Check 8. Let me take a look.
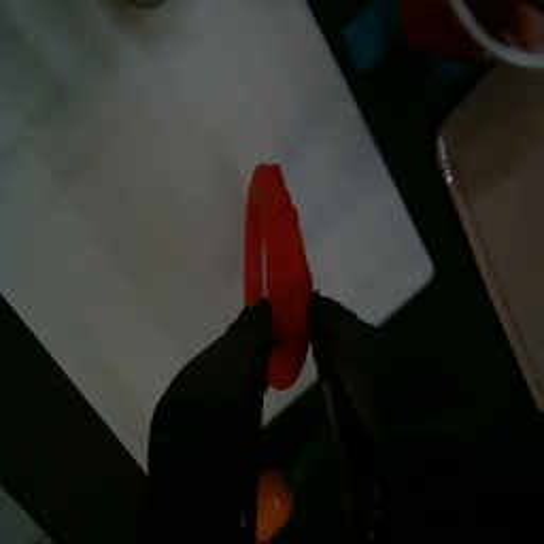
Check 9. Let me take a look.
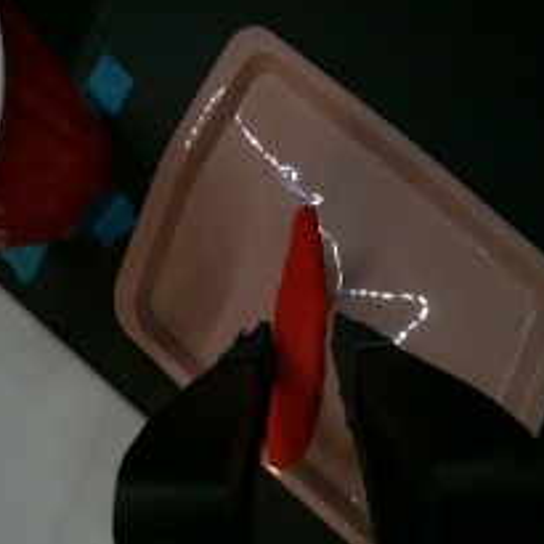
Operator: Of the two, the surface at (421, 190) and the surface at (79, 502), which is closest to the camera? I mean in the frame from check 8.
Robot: the surface at (421, 190)
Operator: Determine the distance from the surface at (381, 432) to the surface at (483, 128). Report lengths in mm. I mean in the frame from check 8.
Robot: It comes to 225 mm.
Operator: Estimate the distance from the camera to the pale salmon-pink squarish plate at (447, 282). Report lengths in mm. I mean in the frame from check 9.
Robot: Roughly 211 mm from the viewpoint.
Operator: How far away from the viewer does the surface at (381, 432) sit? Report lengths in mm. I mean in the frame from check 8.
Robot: 72 mm.
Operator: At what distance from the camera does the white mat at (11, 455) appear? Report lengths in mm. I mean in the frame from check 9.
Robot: About 240 mm.
